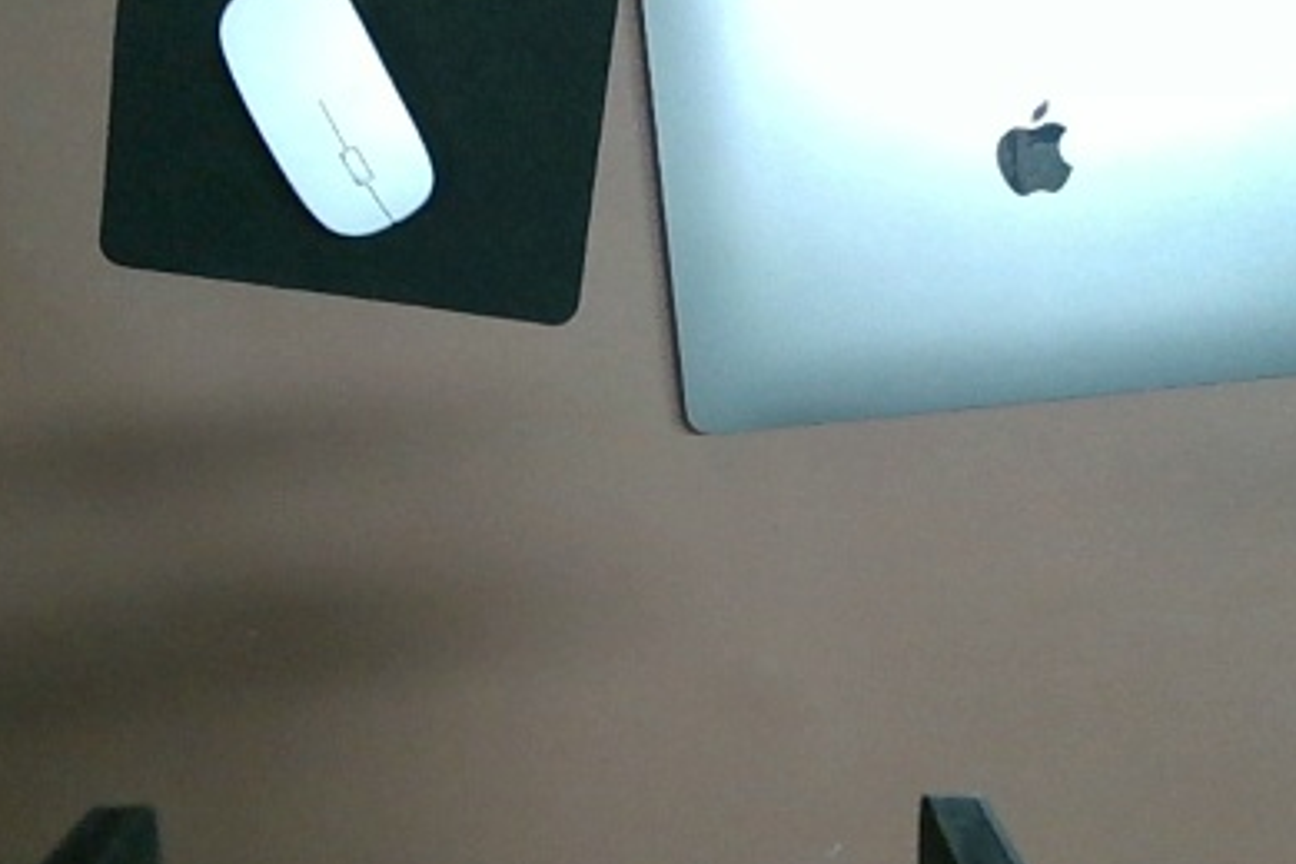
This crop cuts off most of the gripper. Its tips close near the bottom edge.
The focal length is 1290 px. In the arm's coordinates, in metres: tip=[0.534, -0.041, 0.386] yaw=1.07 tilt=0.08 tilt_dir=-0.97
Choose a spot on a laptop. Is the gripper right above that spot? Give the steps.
Laptop: at (1058, 137)
Spot straight below the gripper: (639, 340)
Gap right in the image ≈ 0.174 m
Gap up in the image ≈ 0.083 m
Image right, in the arm's axes = (cos(yaw), sin(yaw)) = (cos(1.07), sin(1.07)) = (0.480, 0.877)
Image up, in the arm's axes = (-sin(yaw), cos(yaw)) = (-0.877, 0.480)
Move = gap right * image right + gap up * image up = 0.174 * (0.480, 0.877) + 0.083 * (-0.877, 0.480) = (0.011, 0.192) m
New position = tip + move = (0.534, -0.041) + (0.011, 0.192) = (0.545, 0.151) m
Length of the move = sqrt(0.011^2 + 0.192^2) = 0.192 m
Lined up (within 0.02 m)? 0.192 >= 0.02, so no
